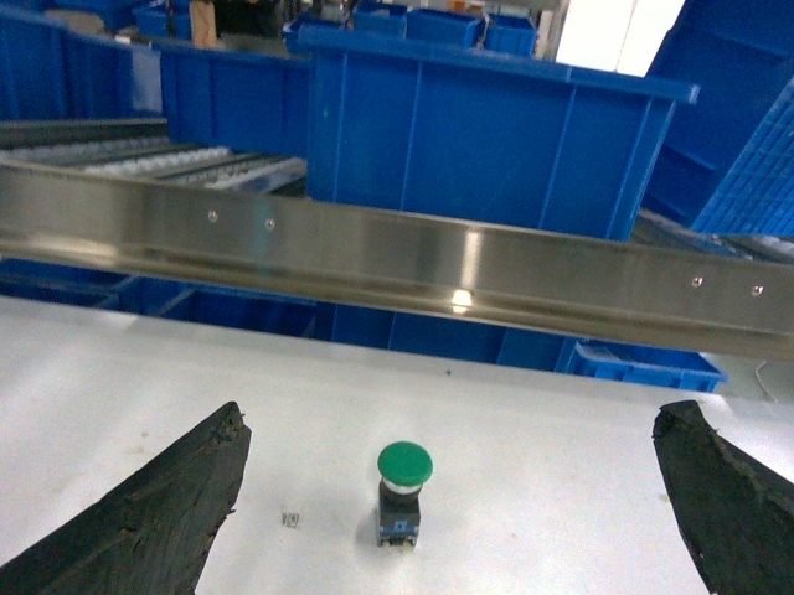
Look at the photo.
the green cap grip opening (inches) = 1.5
